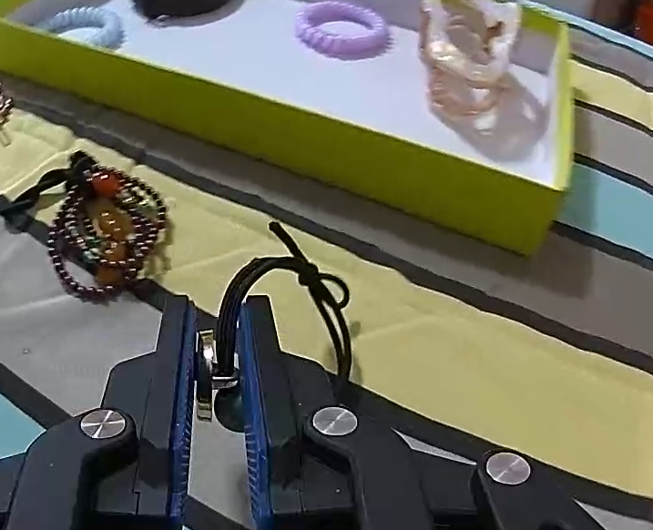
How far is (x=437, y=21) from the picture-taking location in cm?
23.9

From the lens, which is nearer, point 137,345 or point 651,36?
point 137,345

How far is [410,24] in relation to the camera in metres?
0.298

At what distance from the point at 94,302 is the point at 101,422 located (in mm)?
100

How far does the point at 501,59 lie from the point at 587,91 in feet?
0.302

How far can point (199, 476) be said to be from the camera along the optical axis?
0.459ft

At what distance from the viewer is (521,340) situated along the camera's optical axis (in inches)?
7.05

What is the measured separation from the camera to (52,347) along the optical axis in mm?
155

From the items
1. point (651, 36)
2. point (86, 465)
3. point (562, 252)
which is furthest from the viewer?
point (651, 36)

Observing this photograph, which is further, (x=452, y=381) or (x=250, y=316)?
(x=452, y=381)

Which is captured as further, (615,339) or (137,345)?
(615,339)

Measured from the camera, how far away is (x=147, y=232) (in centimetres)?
17.9

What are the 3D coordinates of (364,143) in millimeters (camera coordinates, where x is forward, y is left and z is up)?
(190, -14, 41)

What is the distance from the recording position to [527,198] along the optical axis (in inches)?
7.18

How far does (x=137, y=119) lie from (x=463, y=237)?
0.143 metres

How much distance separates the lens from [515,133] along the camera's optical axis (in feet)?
0.817

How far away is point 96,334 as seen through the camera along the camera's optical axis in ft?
0.528

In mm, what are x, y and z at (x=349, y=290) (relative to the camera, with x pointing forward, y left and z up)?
(184, -8, -9)

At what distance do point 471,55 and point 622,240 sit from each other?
0.104 meters

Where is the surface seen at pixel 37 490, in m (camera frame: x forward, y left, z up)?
(0.061, 0.035, -0.031)

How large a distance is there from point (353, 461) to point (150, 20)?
0.278 metres

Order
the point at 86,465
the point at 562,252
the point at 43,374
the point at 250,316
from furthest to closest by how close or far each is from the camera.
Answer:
the point at 562,252, the point at 43,374, the point at 250,316, the point at 86,465

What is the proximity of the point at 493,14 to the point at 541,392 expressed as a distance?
184 mm
